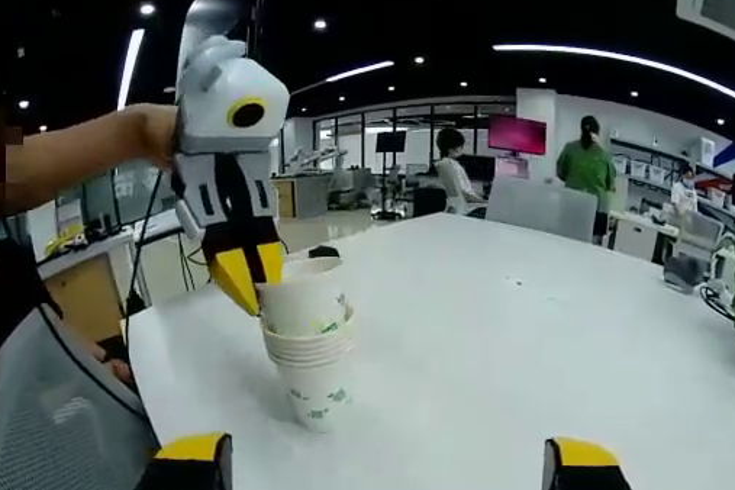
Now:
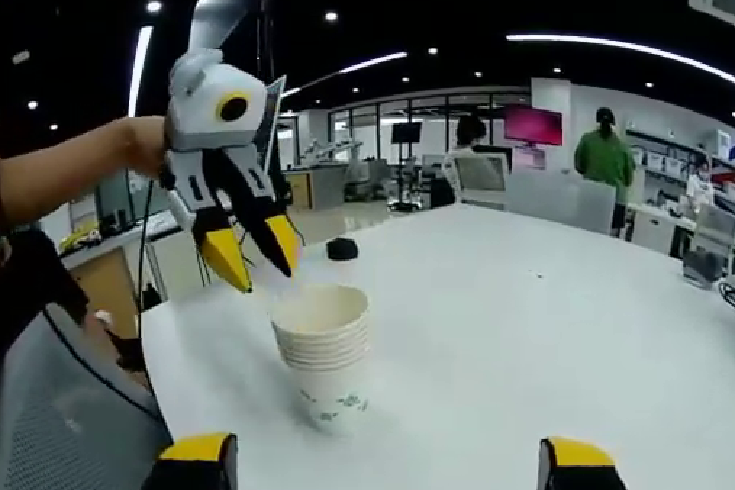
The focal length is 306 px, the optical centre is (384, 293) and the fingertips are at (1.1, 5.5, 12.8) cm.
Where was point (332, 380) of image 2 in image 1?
[323, 377]
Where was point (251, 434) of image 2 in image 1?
[241, 434]
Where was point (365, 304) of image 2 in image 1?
[352, 307]
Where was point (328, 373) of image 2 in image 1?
[319, 369]
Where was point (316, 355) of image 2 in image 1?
[307, 353]
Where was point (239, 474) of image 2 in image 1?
[234, 474]
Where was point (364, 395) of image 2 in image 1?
[351, 393]
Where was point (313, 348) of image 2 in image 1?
[304, 346]
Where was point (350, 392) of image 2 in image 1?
[340, 387]
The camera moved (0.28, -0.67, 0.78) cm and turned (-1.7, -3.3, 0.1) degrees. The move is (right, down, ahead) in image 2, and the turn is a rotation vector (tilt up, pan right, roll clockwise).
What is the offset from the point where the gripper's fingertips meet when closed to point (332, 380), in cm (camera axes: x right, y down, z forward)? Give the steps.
Match in image 1: (323, 377)
Lens distortion: small
Corrected for the turn = (323, 377) rotated by (1.7, 3.3, -0.1) degrees = (342, 367)
Disparity in y = 367 - 380 = -13 px
Pixels from centre = 367 - 293 = 74 px
Depth = (focal length * move down - pixels from centre * move ahead) / disparity = (306 * (-0.67) - 74 * 0.78) / (-13) = (-205.02 - 57.72) / (-13) = -262.74 / (-13) = 20.2 cm
Right of the camera ~ -3.6 cm
Down from the camera ~ 6.0 cm
Offset = (right, down, depth) - fingertips = (-3.6, 6.0, 20.2) - (1.1, 5.5, 12.8) = (-4.7, 0.5, 7.4) cm
If I closed now, would that point be between the fingertips? no
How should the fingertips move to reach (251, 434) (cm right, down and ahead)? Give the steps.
Match in image 1: (241, 434)
Lens distortion: too large to triangulate
Depth ~ 23.8 cm
Right of the camera ~ -12.1 cm
Down from the camera ~ 12.8 cm
Offset = (right, down, depth) - fingertips = (-12.1, 12.8, 23.8) - (1.1, 5.5, 12.8) = (-13.2, 7.3, 11.0) cm
If I closed now, would that point be between the fingertips? no
